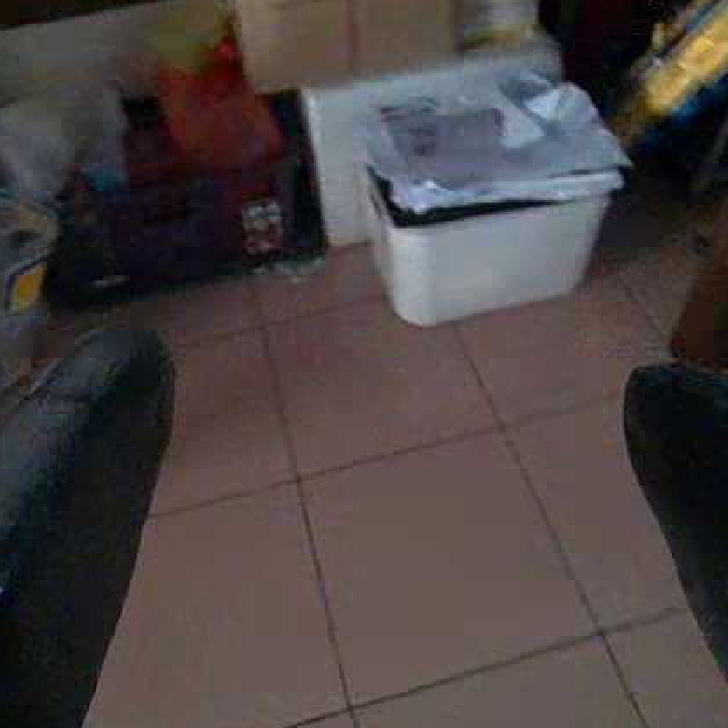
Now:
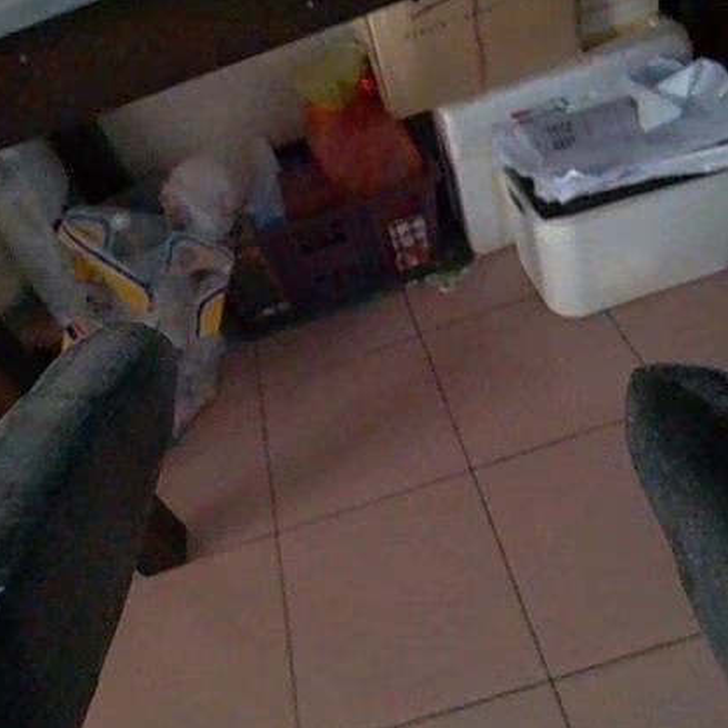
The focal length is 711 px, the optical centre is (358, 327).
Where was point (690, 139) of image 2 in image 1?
[548, 164]
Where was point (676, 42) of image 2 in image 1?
[549, 59]
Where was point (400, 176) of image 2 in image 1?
[257, 155]
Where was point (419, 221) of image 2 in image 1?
[274, 205]
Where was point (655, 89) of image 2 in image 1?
[522, 106]
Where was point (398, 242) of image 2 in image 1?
[250, 224]
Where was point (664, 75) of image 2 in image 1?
[532, 93]
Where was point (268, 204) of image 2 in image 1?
[108, 166]
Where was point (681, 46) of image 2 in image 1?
[553, 64]
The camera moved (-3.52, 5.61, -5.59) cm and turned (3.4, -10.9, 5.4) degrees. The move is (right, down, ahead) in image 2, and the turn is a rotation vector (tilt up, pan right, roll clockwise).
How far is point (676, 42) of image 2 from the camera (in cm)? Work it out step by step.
In image 1: (549, 59)
Lens distortion: small
Without the rotation = (549, 59) rotated by (-3.4, 10.9, -5.4) degrees = (671, 66)
Shift in y = 66 - 42 = 24 px
Pixels from centre = 66 - 327 = -261 px
Depth = (focal length × move down - pixels from centre × move ahead) / shift = (711 × 5.61 - (-261) × (-5.59)) / 24 = (3988.71 - 1458.99) / 24 = 2529.72 / 24 = 105.4 cm
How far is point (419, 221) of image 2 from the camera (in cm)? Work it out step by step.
In image 1: (274, 205)
Lens distortion: small
Without the rotation = (274, 205) rotated by (-3.4, 10.9, -5.4) degrees = (401, 251)
Shift in y = 251 - 221 = 30 px
Pixels from centre = 251 - 327 = -76 px
Depth = (focal length × move down - pixels from centre × move ahead) / shift = (711 × 5.61 - (-76) × (-5.59)) / 30 = (3988.71 - 424.84) / 30 = 3563.87 / 30 = 118.8 cm
